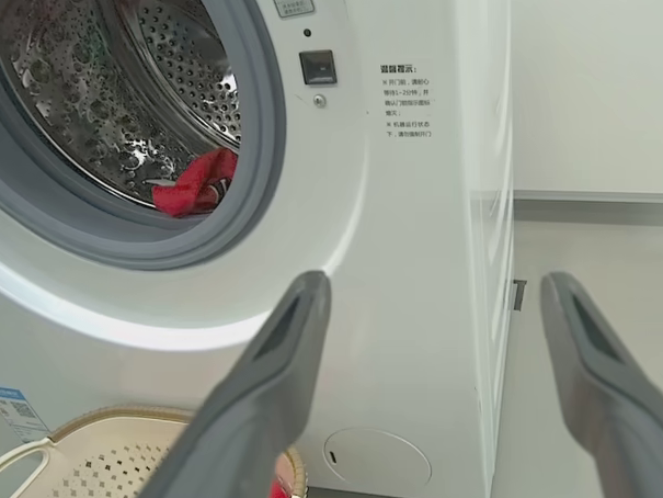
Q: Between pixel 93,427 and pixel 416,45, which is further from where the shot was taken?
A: Pixel 93,427
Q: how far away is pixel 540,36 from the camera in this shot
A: Roughly 77.6 centimetres
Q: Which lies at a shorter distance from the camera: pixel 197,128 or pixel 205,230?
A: Pixel 205,230
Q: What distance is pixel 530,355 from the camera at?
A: Roughly 69.8 centimetres
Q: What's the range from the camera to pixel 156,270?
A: Roughly 48.6 centimetres
